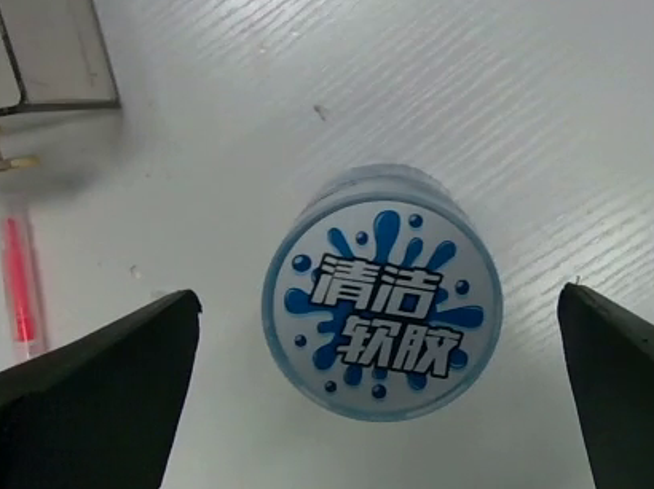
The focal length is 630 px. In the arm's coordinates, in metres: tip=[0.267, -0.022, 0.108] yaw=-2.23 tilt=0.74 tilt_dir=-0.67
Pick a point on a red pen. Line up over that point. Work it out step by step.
Red pen: pixel (16, 234)
Going straight down, the gripper lands at: (380, 286)
Offset right in the image ≈ -0.136 m
Offset up in the image ≈ 0.006 m
Image right, in the arm's axes = (cos(yaw), sin(yaw)) = (cos(-2.23), sin(-2.23)) = (-0.612, -0.790)
Image up, in the arm's axes = (-sin(yaw), cos(yaw)) = (0.790, -0.612)
Move = offset right × image right + offset up × image up = -0.136 × (-0.612, -0.790) + 0.006 × (0.790, -0.612) = (0.088, 0.104) m
Target = tip + move = (0.267, -0.022) + (0.088, 0.104) = (0.355, 0.082) m
Length of the move = √(0.088² + 0.104²) = 0.136 m
Already lined up (within 0.02 m)? 0.136 ≥ 0.02, so no
